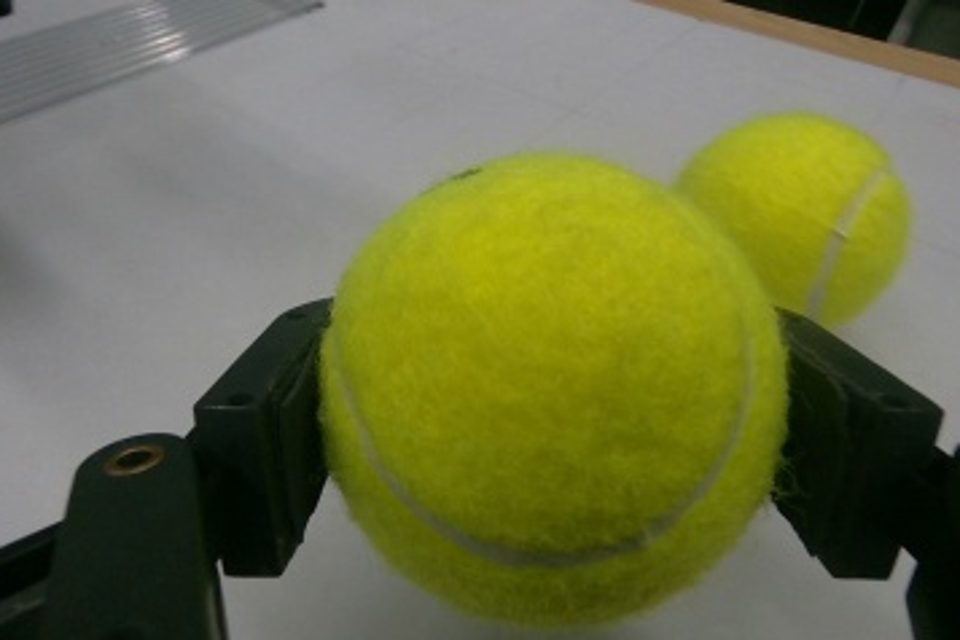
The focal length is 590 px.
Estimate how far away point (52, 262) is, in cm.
20.8
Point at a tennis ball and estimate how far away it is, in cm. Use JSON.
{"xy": [791, 181], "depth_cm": 14.6}
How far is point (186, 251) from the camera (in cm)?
21.3
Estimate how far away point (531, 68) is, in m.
0.316
